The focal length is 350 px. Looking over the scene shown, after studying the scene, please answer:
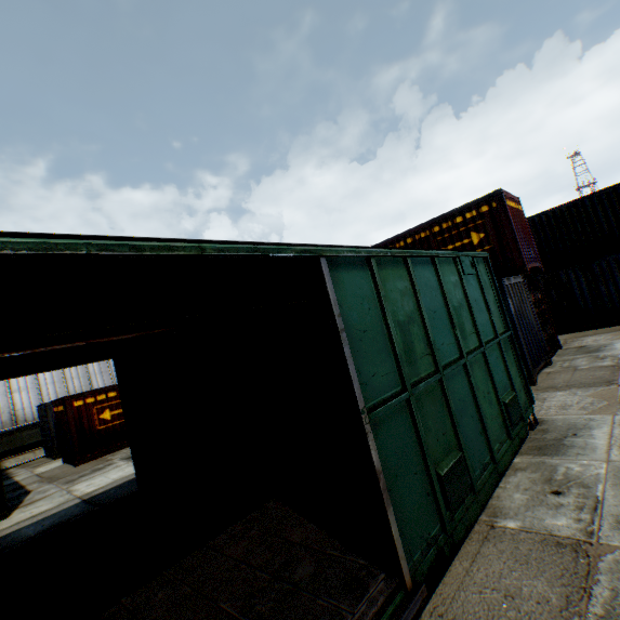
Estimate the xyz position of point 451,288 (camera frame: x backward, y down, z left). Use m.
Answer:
(-5.43, -0.35, -2.25)

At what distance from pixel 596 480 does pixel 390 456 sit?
126 inches

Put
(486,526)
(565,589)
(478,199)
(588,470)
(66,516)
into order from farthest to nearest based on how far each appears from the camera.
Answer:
(478,199) > (66,516) > (588,470) > (486,526) > (565,589)

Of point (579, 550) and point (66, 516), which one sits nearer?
point (579, 550)

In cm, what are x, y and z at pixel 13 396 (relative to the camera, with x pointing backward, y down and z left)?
(-2213, 544, 1867)

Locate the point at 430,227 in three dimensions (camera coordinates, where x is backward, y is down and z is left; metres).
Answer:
(-13.34, -3.21, -4.70)

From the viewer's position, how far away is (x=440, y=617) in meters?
3.11

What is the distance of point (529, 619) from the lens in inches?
113

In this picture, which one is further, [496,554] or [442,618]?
[496,554]

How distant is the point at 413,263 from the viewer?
186 inches

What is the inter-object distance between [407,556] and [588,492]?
9.04 ft

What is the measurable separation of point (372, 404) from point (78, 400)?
54.4 ft

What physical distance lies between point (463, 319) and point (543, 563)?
122 inches

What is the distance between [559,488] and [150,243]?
556cm

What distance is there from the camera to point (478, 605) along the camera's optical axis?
10.2 ft

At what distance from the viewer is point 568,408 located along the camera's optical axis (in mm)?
7087

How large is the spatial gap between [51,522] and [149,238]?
9.95m

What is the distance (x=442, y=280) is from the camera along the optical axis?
16.8 ft

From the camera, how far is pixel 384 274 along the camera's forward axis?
4119 millimetres

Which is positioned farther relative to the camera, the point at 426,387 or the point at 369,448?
the point at 426,387

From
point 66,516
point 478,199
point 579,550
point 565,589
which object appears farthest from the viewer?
point 478,199

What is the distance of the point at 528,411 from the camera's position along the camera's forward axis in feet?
21.3

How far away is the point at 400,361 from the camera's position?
3.81 m
